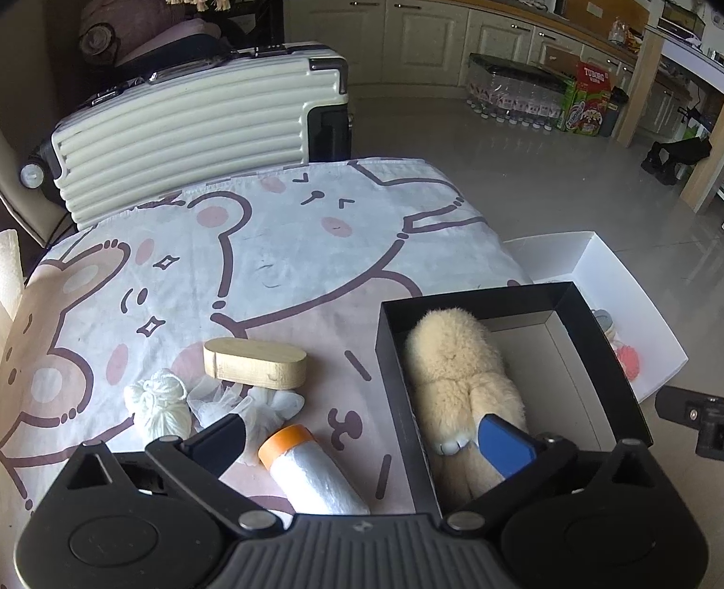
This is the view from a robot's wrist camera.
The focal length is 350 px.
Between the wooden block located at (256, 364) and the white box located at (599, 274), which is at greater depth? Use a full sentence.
Ranking the wooden block located at (256, 364) and the white box located at (599, 274) by depth, the farther comes out as the white box.
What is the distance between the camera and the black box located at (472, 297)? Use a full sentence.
Looking through the camera, the black box located at (472, 297) is about 29.1 centimeters away.
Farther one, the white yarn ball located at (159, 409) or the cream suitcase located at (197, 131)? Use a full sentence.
Given the white yarn ball located at (159, 409) and the cream suitcase located at (197, 131), the farther one from the lens is the cream suitcase.
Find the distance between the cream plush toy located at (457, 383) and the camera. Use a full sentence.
As far as I can tell, the cream plush toy located at (457, 383) is 22.9 centimeters from the camera.
